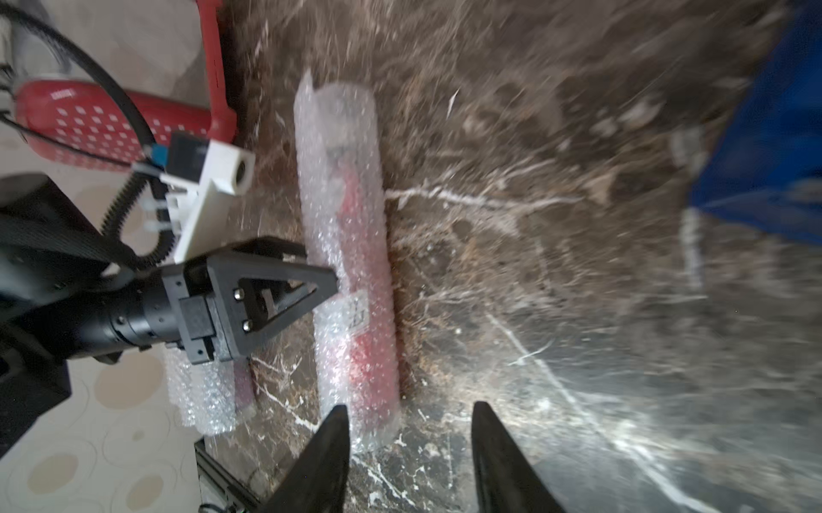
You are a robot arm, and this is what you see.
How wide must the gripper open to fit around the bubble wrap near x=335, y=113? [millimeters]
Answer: 55 millimeters
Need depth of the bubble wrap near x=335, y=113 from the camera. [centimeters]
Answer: 20.6 centimeters
